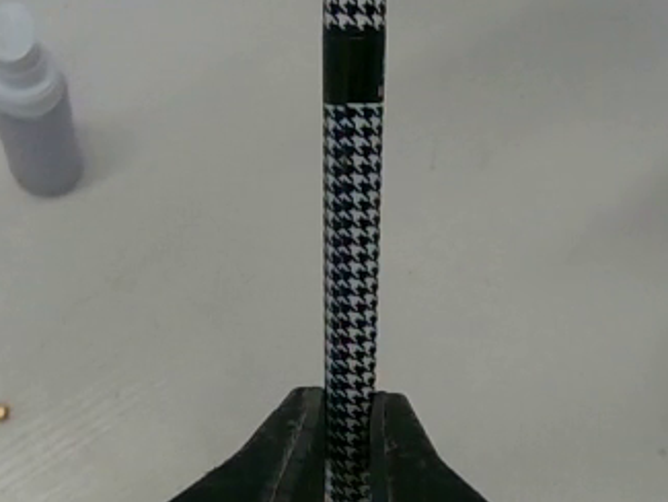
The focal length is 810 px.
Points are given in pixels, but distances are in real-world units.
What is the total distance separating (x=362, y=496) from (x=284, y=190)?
0.911ft

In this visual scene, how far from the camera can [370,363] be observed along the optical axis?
0.447 feet

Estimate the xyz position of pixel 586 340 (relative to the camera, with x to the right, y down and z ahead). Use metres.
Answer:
(0.135, 0.048, 0.420)

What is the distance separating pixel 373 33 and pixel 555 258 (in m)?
0.336

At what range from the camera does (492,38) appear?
1.553 ft

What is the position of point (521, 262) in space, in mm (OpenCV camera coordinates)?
(101, 6, 427)

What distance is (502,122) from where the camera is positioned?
45.4 cm

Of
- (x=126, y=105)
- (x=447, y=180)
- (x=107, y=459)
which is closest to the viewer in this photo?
(x=107, y=459)

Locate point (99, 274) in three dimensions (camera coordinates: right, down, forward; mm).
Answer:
(-106, 11, 373)

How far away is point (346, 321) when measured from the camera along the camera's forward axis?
133 mm

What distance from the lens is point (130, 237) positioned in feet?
1.256

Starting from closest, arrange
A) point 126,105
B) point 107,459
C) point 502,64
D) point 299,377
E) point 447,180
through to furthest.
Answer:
point 107,459 < point 299,377 < point 126,105 < point 447,180 < point 502,64

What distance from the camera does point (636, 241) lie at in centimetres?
44.9

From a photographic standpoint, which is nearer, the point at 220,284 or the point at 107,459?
the point at 107,459

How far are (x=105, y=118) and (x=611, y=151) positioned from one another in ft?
0.918

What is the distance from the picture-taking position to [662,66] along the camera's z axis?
49.8 centimetres

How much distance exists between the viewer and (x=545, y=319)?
0.418 m

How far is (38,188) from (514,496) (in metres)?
0.266

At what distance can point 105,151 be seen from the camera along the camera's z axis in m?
0.395

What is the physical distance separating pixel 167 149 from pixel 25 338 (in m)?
0.113

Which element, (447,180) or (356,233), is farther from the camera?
(447,180)

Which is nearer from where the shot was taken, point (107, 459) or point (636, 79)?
point (107, 459)

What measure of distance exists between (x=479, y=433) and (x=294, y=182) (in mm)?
156
